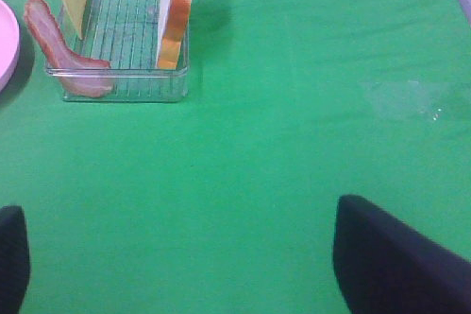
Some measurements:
forward reach from fingertips to the bacon strip at 38,16: 0.324 m.
side shift to align with the bacon strip at 38,16: 0.115 m left.
